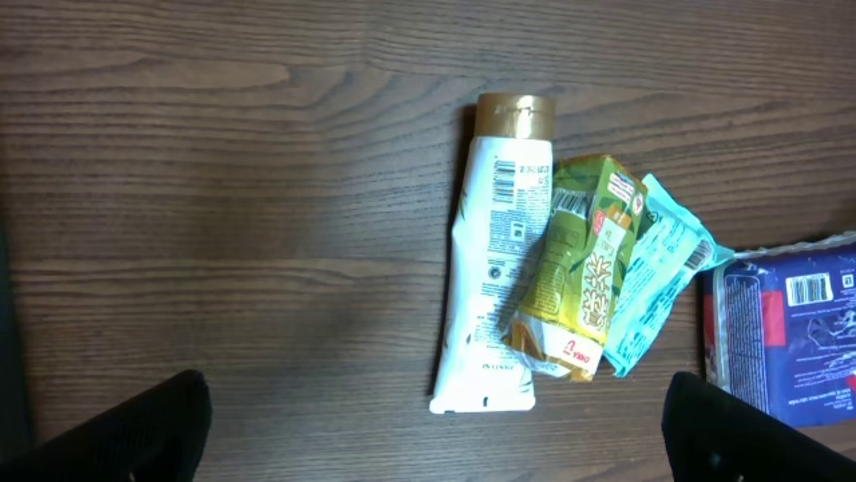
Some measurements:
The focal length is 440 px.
Question for the scene: gripper goes 10 centimetres ahead in its facing direction — is the white barcode at (813, 289) still beyond it? (Y/N)
Y

How far do the fingertips need to slide left or right to match up with the white barcode at (813, 289)? In centimeters, please.
Looks like 25.9 centimetres to the right.

